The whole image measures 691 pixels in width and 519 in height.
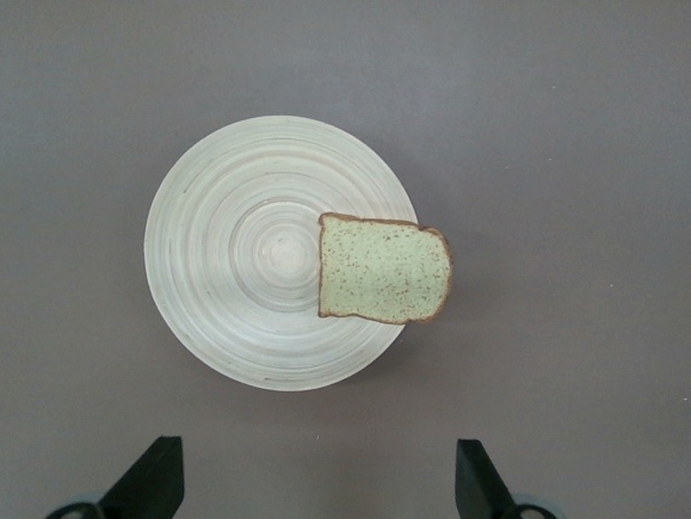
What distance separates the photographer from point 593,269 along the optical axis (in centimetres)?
53.2

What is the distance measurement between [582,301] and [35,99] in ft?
2.160

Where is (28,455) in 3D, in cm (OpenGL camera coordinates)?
(-40.9, -25.2, -58.8)

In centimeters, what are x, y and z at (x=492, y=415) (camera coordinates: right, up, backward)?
(18.3, -19.5, -56.7)

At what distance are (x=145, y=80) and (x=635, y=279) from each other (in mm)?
597

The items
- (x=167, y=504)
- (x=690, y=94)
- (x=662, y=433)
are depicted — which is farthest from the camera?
(x=662, y=433)

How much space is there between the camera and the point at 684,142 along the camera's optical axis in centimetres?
50.4

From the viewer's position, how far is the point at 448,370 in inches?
21.95

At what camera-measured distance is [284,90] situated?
0.504 metres

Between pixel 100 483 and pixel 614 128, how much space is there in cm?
75.9

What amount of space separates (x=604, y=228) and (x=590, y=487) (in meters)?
0.337

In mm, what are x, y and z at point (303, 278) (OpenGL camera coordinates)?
(-48, -22, -529)

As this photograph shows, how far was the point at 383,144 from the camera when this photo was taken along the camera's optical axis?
20.18 inches

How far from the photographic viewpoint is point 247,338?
53.0 cm

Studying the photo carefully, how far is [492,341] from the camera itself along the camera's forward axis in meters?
0.550

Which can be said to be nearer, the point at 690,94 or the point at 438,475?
the point at 690,94

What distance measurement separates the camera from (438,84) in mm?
499

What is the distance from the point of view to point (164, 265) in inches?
19.94

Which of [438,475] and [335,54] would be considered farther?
[438,475]

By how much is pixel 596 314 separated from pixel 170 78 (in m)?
0.553

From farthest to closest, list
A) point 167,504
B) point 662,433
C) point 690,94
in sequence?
point 662,433
point 690,94
point 167,504

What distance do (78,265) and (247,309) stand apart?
208 mm
